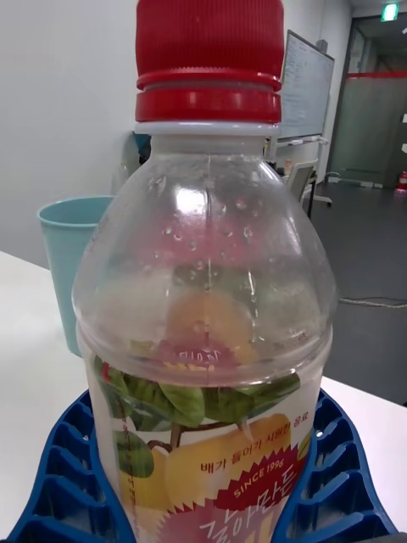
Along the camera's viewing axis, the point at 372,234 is 3.7 metres out.
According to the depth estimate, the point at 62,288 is 0.5 metres from the camera.
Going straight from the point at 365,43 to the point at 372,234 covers 4.1 metres.
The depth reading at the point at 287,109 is 3.2 metres.
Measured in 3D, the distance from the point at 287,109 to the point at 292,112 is 0.2 metres.
